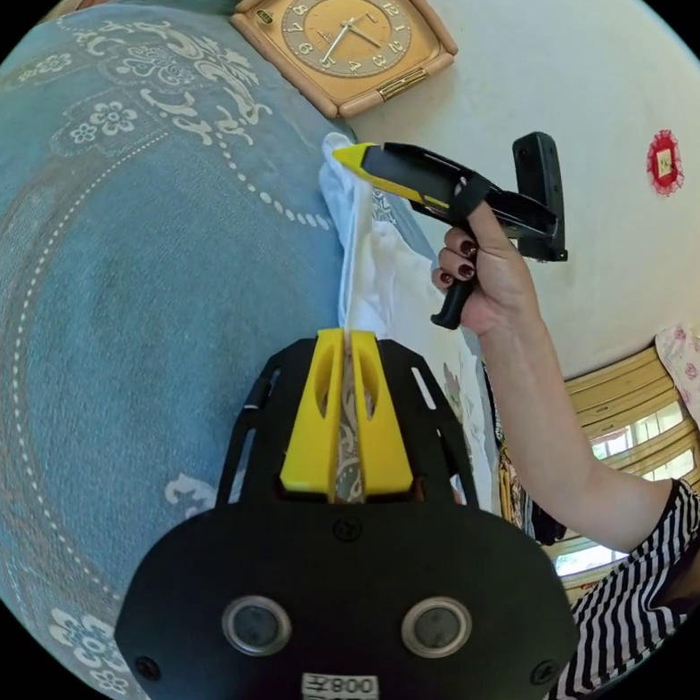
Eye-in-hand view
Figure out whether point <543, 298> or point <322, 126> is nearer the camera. point <322, 126>
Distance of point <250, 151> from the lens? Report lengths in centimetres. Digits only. 17.2
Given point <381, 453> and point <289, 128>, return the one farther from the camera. point <289, 128>
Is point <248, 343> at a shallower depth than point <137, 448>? nope
